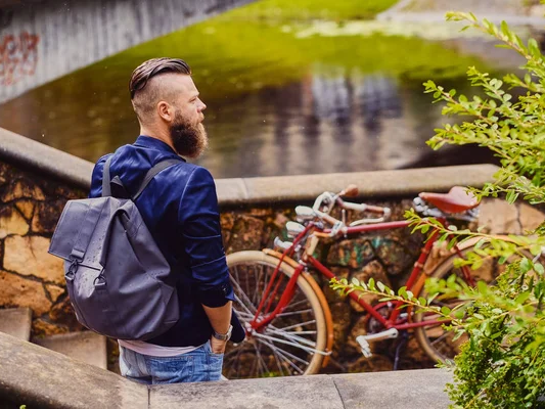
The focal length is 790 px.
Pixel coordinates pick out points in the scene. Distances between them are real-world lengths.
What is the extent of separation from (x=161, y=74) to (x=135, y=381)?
1.19 metres

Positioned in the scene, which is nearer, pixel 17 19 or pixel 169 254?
pixel 169 254

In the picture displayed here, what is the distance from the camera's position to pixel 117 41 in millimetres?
10767

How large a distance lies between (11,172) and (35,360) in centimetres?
238

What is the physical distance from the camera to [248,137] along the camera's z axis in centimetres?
1595

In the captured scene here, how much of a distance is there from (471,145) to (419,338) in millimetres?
9997

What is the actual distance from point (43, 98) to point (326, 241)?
58.6 feet

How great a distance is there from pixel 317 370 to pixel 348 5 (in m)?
42.7

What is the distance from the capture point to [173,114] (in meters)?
2.99

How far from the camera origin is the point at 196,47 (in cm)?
3261

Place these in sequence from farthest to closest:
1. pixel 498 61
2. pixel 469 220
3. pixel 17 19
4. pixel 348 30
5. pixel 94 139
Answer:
pixel 348 30 → pixel 498 61 → pixel 94 139 → pixel 17 19 → pixel 469 220

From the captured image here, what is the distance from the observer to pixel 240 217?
16.8 feet

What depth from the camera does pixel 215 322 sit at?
3.07 m

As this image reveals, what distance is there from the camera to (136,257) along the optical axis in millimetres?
2852

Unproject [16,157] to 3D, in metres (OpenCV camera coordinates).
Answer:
(-1.60, -0.29, 4.91)

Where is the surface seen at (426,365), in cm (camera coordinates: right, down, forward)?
(104, 108, 529)

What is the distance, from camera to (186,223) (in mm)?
2815

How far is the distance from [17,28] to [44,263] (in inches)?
180

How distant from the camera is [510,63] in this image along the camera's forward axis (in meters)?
24.1

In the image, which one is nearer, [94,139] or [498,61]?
[94,139]

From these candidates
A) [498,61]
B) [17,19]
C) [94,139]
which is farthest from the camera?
[498,61]

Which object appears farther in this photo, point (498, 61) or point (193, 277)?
point (498, 61)

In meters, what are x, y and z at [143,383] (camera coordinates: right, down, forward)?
(-0.51, 0.71, 3.12)
